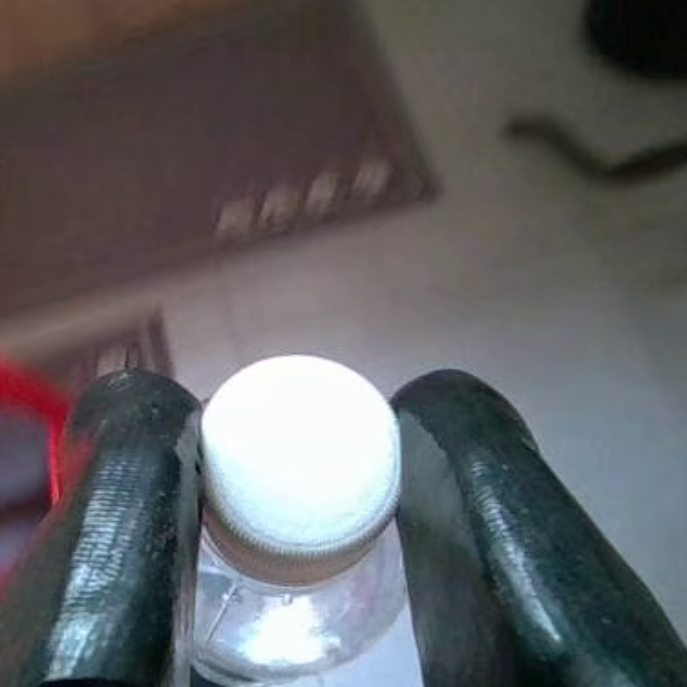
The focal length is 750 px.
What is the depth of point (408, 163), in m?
0.996
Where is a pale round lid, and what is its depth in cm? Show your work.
Location: (302, 444)
Edge pixels: (300, 357), (300, 583)
Size in pixels = 583 - 357 = 226 px
Physical size ≈ 2.7 cm
Depth = focal length * physical size / size in pixels = 750 * 2.7 / 226 = 9.0 cm
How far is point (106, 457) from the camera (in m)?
0.070
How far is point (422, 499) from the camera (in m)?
0.080
